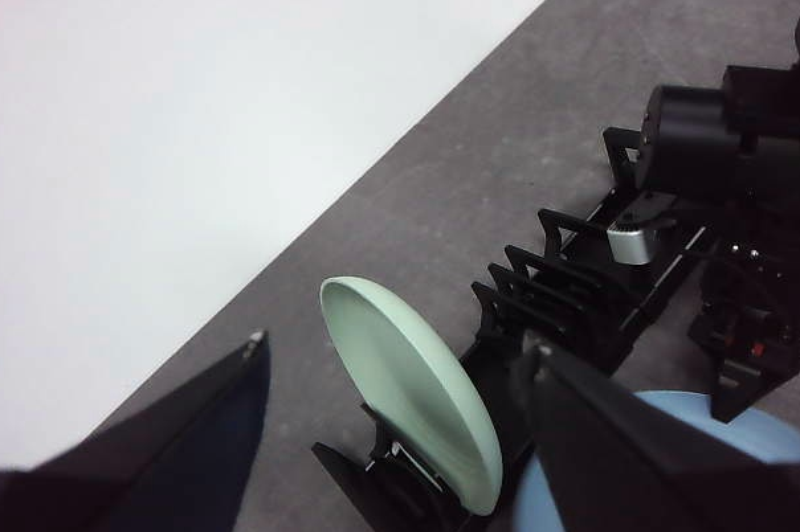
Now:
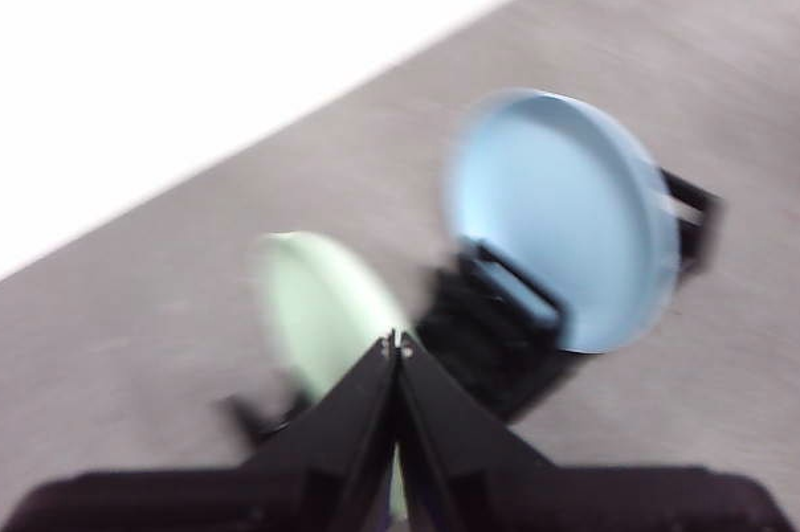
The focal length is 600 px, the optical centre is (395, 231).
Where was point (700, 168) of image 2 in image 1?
hidden
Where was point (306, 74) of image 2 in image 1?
[342, 152]
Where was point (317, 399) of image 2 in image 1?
[396, 424]
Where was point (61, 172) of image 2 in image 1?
[157, 290]
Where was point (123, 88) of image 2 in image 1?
[191, 206]
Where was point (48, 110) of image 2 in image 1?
[135, 240]
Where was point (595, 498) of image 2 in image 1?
on the gripper
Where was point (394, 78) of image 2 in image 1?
[420, 133]
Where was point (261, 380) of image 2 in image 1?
[353, 425]
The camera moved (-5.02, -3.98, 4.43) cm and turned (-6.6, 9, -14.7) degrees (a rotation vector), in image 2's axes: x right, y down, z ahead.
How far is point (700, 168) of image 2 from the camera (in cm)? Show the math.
Match in image 1: hidden, so can't triangulate
Depth ≈ 60.4 cm
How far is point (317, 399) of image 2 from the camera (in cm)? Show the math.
Match in image 1: (396, 424)
Lens distortion: small
With the camera's turn undone = (396, 424) rotated by (6.6, -9, 14.7) degrees = (263, 336)
Disparity in y = 336 - 399 = -63 px
Pixels from centre = 336 - 231 = 105 px
Depth = (focal length × move down - pixels from centre × move ahead) / disparity = (600 × (-3.98) - 105 × 4.43) / (-63) = (-2388 - 465.15) / (-63) = -2853.15 / (-63) = 45.3 cm
